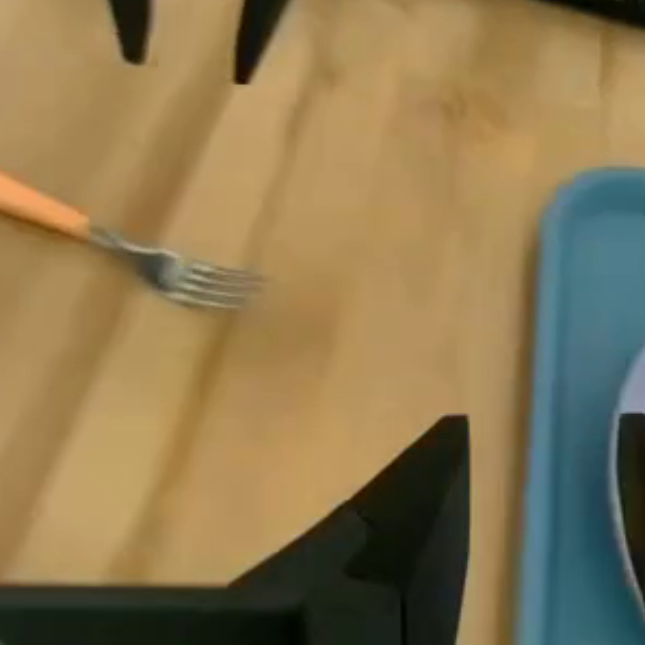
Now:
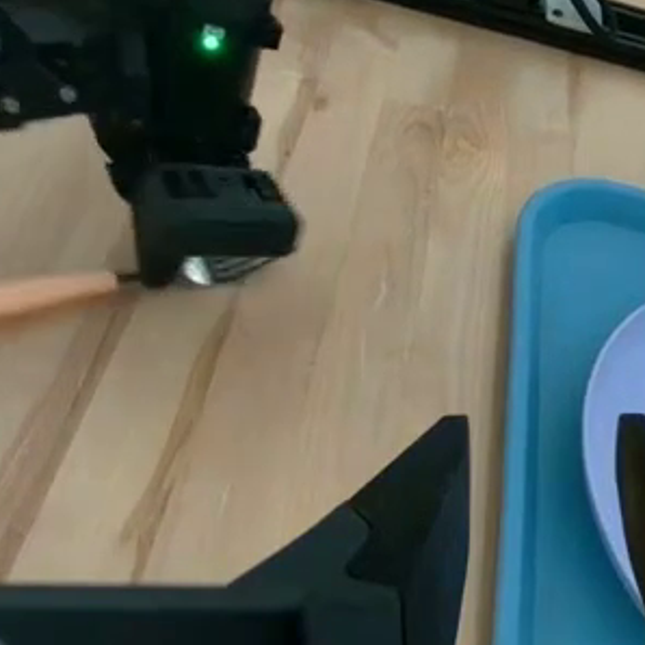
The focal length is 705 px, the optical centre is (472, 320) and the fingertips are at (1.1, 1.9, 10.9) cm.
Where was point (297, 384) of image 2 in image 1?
[305, 393]
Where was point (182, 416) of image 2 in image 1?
[183, 428]
